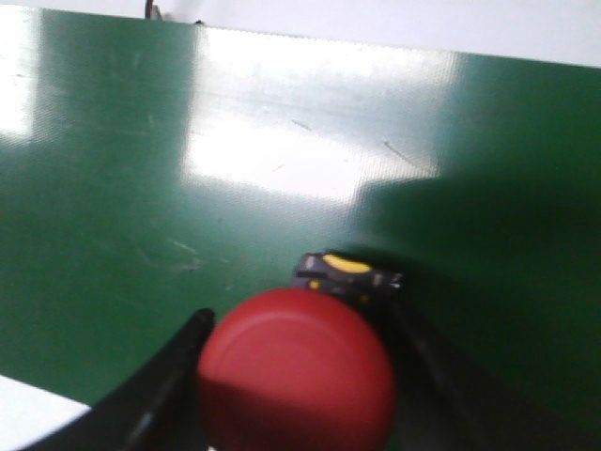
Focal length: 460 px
what depth is pixel [568, 75] at
Use inches. Round it. Number only.
5
what depth is pixel [111, 322] at
Use inches. Round it. Number only.
7
what depth is pixel [385, 246] at
Use inches. Round it. Number only.
6
what depth is pixel [377, 396] at
Use inches. Round it. Number only.
3
what depth is pixel [359, 334] at
Use inches. Round it. Number only.
3
what depth is pixel [208, 68] at
Use inches. Round it. Number only.
7
